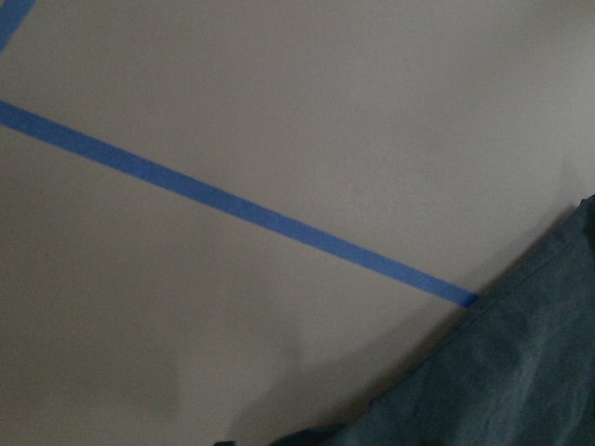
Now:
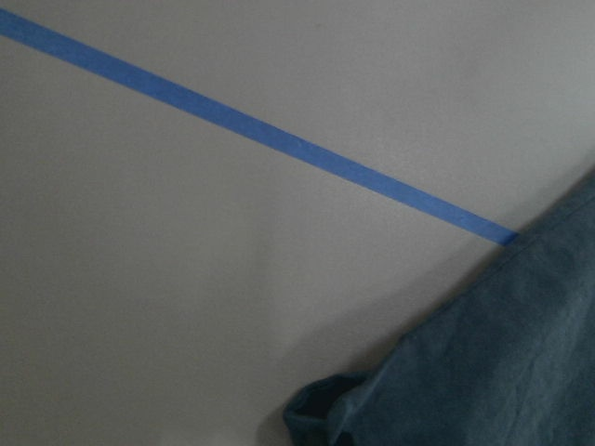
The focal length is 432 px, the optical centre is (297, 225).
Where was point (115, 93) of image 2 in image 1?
[111, 177]
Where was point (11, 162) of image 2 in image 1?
[16, 243]
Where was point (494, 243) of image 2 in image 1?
[454, 304]
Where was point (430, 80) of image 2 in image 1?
[397, 154]
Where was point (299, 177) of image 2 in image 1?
[275, 248]
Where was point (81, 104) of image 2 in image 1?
[80, 188]
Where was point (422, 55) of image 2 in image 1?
[389, 132]
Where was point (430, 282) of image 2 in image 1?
[394, 342]
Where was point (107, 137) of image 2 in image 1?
[102, 217]
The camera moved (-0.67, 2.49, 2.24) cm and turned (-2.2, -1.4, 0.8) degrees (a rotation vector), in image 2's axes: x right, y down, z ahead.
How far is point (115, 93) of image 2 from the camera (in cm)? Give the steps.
Match in image 1: (111, 177)
Lens distortion: small
Corrected for the turn = (111, 177) rotated by (2.2, 1.4, -0.8) degrees = (122, 163)
Shift in y = 163 - 93 = 70 px
Pixels from centre = 163 - 225 = -62 px
Depth = (focal length · move down - pixels from centre · move ahead) / shift = (432 · 2.49 - (-62) · 2.24) / 70 = (1075.68 - (-138.88)) / 70 = 1214.56 / 70 = 17.4 cm
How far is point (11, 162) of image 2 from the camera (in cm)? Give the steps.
Match in image 1: (16, 243)
Lens distortion: small
Corrected for the turn = (16, 243) rotated by (2.2, 1.4, -0.8) degrees = (31, 230)
Shift in y = 230 - 162 = 68 px
Pixels from centre = 230 - 225 = 5 px
Depth = (focal length · move down - pixels from centre · move ahead) / shift = (432 · 2.49 - 5 · 2.24) / 68 = (1075.68 - 11.2) / 68 = 1064.48 / 68 = 15.7 cm
